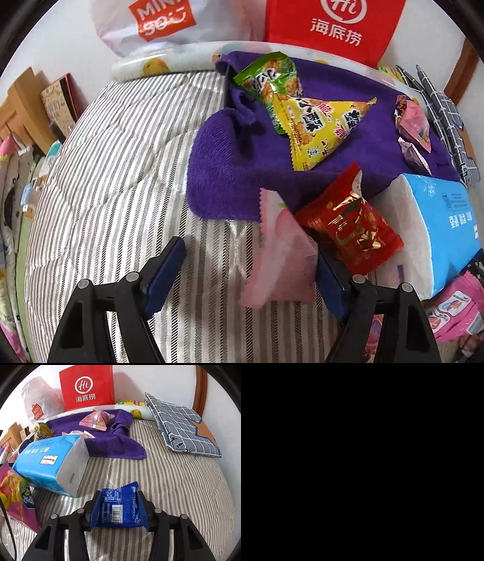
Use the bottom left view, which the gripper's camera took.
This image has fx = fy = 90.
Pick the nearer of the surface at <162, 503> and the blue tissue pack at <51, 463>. The blue tissue pack at <51, 463>
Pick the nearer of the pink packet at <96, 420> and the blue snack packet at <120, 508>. The blue snack packet
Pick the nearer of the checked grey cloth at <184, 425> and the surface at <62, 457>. The surface at <62, 457>
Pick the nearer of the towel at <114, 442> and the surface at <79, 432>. The towel at <114, 442>
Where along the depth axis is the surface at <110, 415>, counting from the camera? 23.8 cm
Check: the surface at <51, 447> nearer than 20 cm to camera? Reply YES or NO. YES
